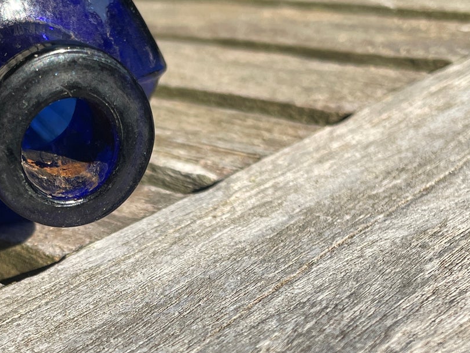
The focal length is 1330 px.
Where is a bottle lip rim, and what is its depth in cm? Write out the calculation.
Pixel: (37, 94)
Edges: (31, 218), (91, 47)
Size in pixels = sqrt((91 - 31)^2 + (218 - 47)^2) = 181 px
Physical size: about 2.6 cm
Distance from the camera = focal length * physical size / size in pixels = 1330 * 2.6 / 181 = 19.1 cm
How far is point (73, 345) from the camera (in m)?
0.195
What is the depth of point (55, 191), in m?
0.202
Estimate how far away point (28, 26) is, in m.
0.207
